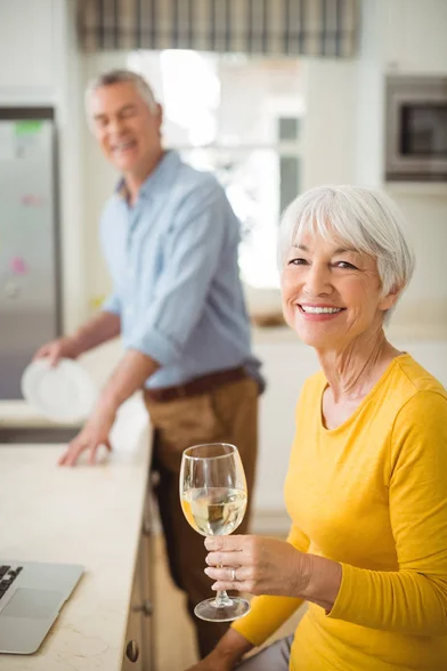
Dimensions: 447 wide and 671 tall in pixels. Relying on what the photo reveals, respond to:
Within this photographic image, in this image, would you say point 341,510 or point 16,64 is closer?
point 341,510

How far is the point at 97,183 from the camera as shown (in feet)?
12.4

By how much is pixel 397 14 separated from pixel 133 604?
2.96m

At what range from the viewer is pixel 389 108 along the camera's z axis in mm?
3389

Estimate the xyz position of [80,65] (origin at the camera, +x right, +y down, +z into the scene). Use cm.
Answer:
(-68, -128, 371)

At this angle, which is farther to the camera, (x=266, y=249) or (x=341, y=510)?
(x=266, y=249)

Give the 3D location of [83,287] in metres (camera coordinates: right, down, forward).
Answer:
(-0.67, -0.23, 3.75)

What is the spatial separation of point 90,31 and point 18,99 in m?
0.55

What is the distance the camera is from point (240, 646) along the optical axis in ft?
4.22

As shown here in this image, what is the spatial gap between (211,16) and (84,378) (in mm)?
2325

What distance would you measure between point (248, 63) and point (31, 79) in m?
1.09

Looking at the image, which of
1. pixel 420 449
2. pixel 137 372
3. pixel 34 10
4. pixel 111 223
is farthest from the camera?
pixel 34 10

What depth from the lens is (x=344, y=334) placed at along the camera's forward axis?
114cm

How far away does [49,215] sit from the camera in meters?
3.34

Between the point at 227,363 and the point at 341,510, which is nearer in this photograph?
the point at 341,510

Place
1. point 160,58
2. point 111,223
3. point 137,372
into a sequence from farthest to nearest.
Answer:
point 160,58, point 111,223, point 137,372

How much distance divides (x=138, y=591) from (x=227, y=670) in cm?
27

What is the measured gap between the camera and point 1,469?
5.50ft

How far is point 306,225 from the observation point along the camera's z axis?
113 cm

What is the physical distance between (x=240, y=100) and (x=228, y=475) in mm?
3103

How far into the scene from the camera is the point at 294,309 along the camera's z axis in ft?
3.84

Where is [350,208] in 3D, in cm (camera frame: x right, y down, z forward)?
(18, -18, 109)

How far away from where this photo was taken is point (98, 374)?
339 cm
